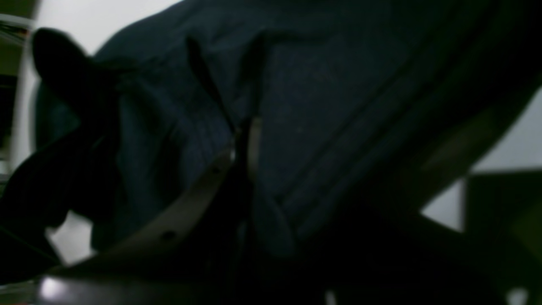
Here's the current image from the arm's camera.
How distant is pixel x=501, y=178 from pixel x=540, y=239?
A: 0.010 m
B: 0.021 m
C: 0.044 m

B

Camera-to-pixel x=501, y=178 range?
A: 0.072 m
B: 0.050 m

A

How far does pixel x=540, y=239 lie from the point of view of this shot?
A: 0.069 m
B: 0.035 m

A

